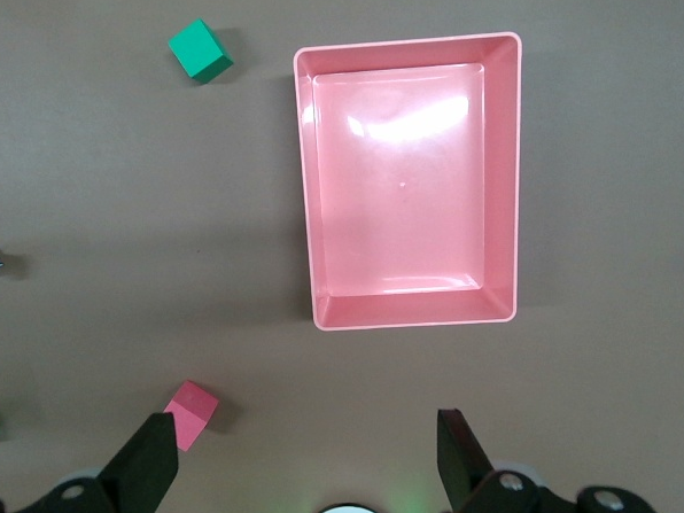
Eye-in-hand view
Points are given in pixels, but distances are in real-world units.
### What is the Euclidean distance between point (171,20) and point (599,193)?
Measured point to point, point (171,20) and point (599,193) are 60 cm apart.

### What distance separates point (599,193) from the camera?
The estimated depth of point (599,193) from the camera is 59 cm.

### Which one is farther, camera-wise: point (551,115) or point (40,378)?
Looking at point (551,115) and point (40,378), the one further back is point (40,378).

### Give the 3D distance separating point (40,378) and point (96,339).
Measured in 3D, the distance from point (40,378) to point (96,339) is 12 cm.

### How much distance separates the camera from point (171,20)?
From the lens, point (171,20) is about 56 cm away.

